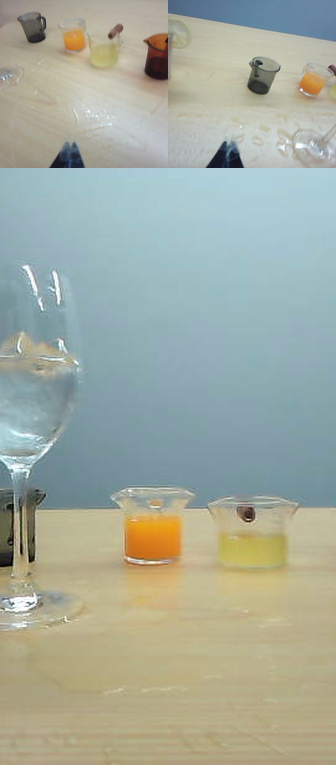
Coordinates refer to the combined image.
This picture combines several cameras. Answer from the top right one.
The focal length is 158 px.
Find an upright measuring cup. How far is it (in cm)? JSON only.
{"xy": [262, 75], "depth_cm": 30.6}
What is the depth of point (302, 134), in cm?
27.3
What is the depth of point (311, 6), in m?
0.68
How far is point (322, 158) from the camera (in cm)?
24.2
